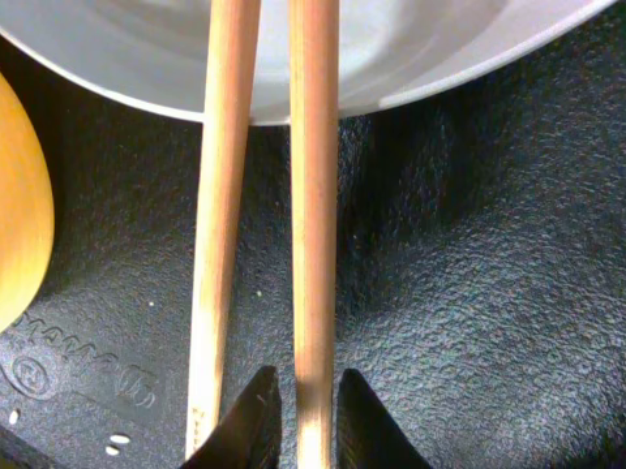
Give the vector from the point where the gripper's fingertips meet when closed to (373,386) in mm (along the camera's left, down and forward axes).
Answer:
(-19, 5, 16)

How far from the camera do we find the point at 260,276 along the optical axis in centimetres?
11.0

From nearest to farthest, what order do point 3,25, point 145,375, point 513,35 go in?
1. point 513,35
2. point 3,25
3. point 145,375

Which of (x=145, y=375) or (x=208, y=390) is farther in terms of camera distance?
(x=145, y=375)

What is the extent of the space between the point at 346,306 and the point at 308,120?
0.175ft

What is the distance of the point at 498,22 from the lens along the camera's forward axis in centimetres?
6.8

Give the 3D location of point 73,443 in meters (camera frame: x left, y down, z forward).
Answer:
(0.084, 0.074, 0.146)

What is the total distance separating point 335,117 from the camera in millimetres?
70

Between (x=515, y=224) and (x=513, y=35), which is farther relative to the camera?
(x=515, y=224)

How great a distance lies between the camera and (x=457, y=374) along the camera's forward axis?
10.4 cm

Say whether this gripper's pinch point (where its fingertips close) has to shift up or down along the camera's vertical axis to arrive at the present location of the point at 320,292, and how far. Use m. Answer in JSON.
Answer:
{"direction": "up", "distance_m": 0.024}

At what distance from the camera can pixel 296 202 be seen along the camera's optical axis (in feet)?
0.24

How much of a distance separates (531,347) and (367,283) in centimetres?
4.0

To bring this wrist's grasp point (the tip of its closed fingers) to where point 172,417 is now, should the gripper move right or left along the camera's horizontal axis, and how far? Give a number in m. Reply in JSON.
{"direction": "left", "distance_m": 0.041}

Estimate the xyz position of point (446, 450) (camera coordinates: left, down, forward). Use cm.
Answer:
(-3.5, 5.6, 11.0)

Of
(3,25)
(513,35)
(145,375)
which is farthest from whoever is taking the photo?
(145,375)

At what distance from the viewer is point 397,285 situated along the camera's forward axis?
0.333ft

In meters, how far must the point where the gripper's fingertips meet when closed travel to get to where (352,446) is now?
0.03

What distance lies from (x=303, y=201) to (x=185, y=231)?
0.05 m

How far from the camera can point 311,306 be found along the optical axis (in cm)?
7.7

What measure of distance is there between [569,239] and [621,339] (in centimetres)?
2.6

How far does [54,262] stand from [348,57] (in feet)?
0.34

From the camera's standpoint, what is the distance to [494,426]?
10.5 centimetres

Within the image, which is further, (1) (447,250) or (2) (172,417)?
(2) (172,417)

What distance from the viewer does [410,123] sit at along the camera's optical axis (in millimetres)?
91

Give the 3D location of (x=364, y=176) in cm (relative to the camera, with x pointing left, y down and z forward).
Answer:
(-1.2, -1.3, 9.6)
